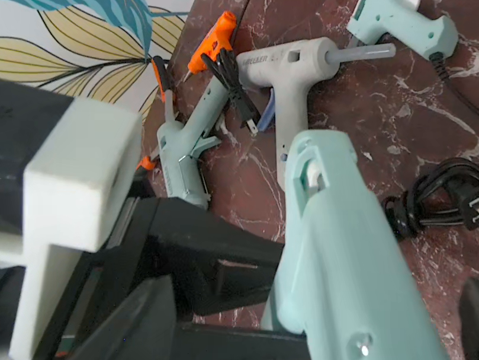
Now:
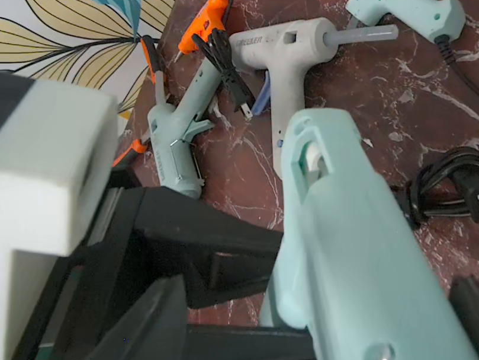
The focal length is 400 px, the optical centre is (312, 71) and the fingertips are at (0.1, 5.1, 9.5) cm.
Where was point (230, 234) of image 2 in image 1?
[235, 243]
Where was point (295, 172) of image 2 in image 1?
[296, 187]
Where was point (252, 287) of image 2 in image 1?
[255, 296]
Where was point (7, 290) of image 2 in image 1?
[41, 282]
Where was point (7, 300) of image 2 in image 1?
[39, 291]
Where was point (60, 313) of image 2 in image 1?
[81, 308]
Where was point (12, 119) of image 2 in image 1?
[56, 130]
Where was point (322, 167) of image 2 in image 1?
[320, 183]
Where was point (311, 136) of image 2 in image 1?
[311, 155]
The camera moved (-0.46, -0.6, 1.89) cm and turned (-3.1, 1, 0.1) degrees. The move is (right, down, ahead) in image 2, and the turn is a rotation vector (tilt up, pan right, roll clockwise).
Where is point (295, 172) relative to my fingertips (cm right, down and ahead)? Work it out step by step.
Same point in image 1: (296, 187)
Lens distortion: small
With the camera's turn undone = (296, 187) rotated by (3.1, -1, -0.1) degrees = (289, 164)
Disparity in y = 164 - 172 = -8 px, too small to triangulate
Depth by eye ≈ 13.5 cm
Right of the camera ≈ -0.6 cm
Down from the camera ≈ 3.2 cm
Offset = (right, down, depth) - fingertips = (-0.6, 3.2, 13.5) - (0.1, 5.1, 9.5) = (-0.7, -1.9, 4.0) cm
Between the fingers? no
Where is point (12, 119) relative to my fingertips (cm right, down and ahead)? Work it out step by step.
Same point in image 1: (56, 130)
Lens distortion: small
With the camera's turn undone = (56, 130) rotated by (3.1, -1, -0.1) degrees = (48, 109)
Disparity in x = 48 - 12 = 36 px
Pixels from centre = 48 - 312 = -264 px
Depth = (focal length * move right - pixels from centre * move ahead) / disparity = (400 * (-0.46) - (-264) * 1.89) / 36 = (-184 - (-498.96)) / 36 = 314.96 / 36 = 8.7 cm
Right of the camera = (x - centre x) * depth / focal length = (12 - 312) * 8.7 / 400 = -6.5 cm
Down from the camera = (y - centre y) * depth / focal length = (119 - 71) * 8.7 / 400 = 1.0 cm
Offset = (right, down, depth) - fingertips = (-6.5, 1.0, 8.7) - (0.1, 5.1, 9.5) = (-6.6, -4.1, -0.8) cm
Between the fingers? no
